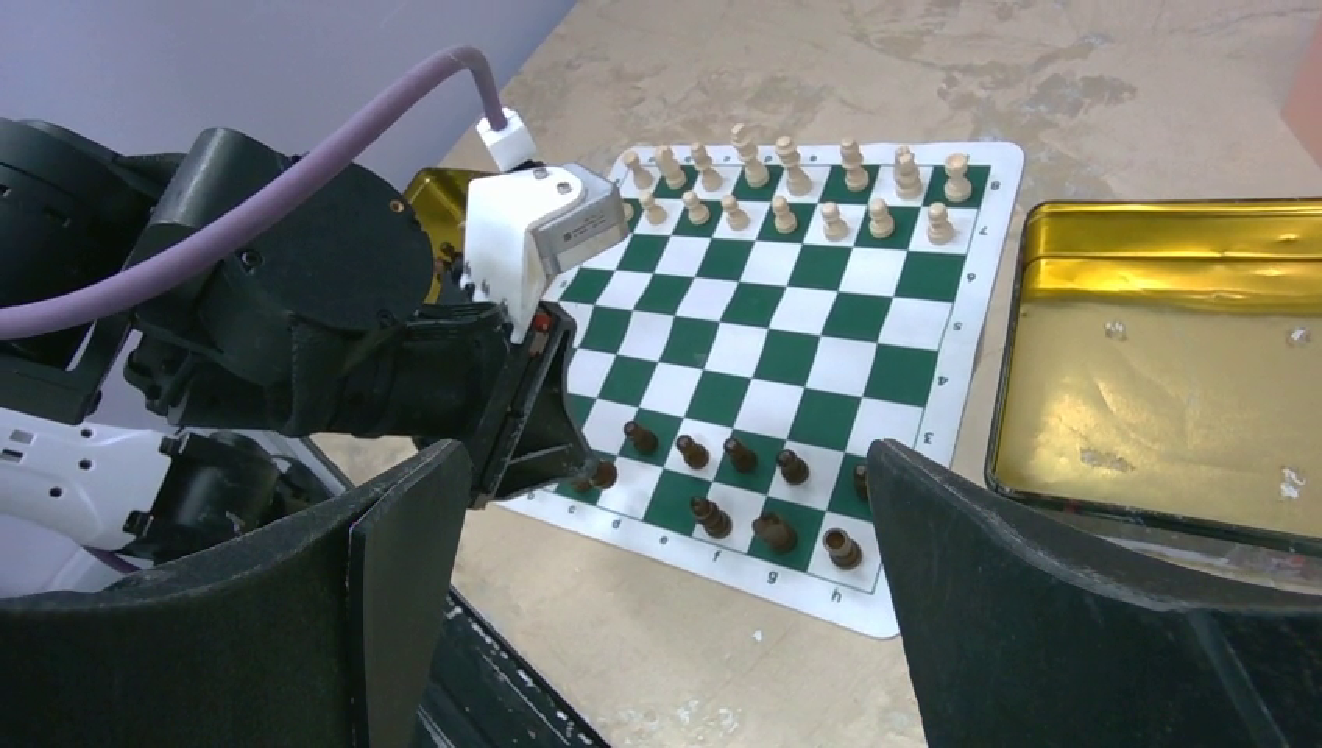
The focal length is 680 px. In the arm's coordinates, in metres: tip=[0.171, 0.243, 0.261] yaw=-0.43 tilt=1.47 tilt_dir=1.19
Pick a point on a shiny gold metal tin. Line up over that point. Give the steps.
Shiny gold metal tin: pixel (1159, 424)
Going straight down, the gripper lands at: (870, 657)
Gap right in the image ≈ 0.159 m
Gap up in the image ≈ 0.098 m
Image right, in the arm's axes = (cos(yaw), sin(yaw)) = (cos(-0.43), sin(-0.43)) = (0.909, -0.417)
Image up, in the arm's axes = (-sin(yaw), cos(yaw)) = (0.417, 0.909)
Move = gap right × image right + gap up × image up = 0.159 × (0.909, -0.417) + 0.098 × (0.417, 0.909) = (0.185, 0.023) m
Target = tip + move = (0.171, 0.243) + (0.185, 0.023) = (0.356, 0.266) m
Distance to move = √(0.185² + 0.023²) = 0.186 m
Lined up already (within 0.02 m)? 0.186 ≥ 0.02, so no
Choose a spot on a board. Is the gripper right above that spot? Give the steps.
Board: pixel (786, 342)
Going straight down, the gripper lands at: (870, 657)
Gap right in the image ≈ -0.023 m
Gap up in the image ≈ 0.199 m
Image right, in the arm's axes = (cos(yaw), sin(yaw)) = (cos(-0.43), sin(-0.43)) = (0.909, -0.417)
Image up, in the arm's axes = (-sin(yaw), cos(yaw)) = (0.417, 0.909)
Move = gap right × image right + gap up × image up = -0.023 × (0.909, -0.417) + 0.199 × (0.417, 0.909) = (0.062, 0.190) m
Target = tip + move = (0.171, 0.243) + (0.062, 0.190) = (0.233, 0.433) m
Distance to move = √(0.062² + 0.190²) = 0.200 m
Lined up (within 0.02 m)? 0.200 ≥ 0.02, so no
